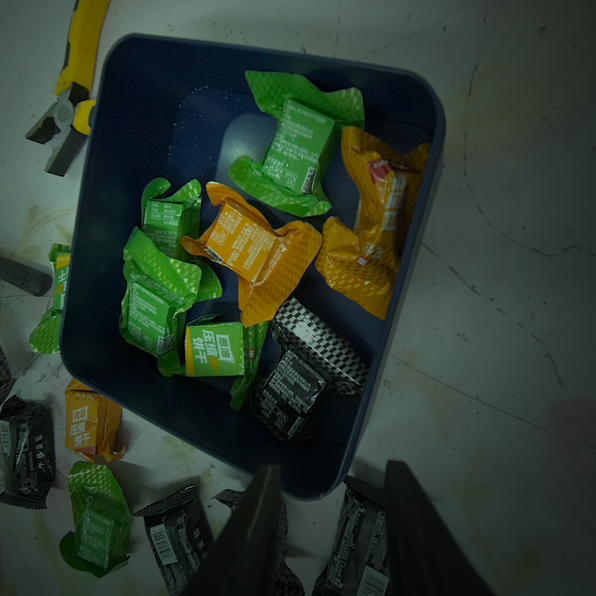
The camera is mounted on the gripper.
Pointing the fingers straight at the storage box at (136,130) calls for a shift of 4.7 inches left and 3.1 inches up.
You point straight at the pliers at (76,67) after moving 7.4 inches left and 4.6 inches up.
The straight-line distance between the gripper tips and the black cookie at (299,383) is 4.0 inches.
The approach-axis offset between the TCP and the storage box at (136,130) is 6.3 inches.
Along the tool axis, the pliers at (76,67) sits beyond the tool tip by 8.9 inches.
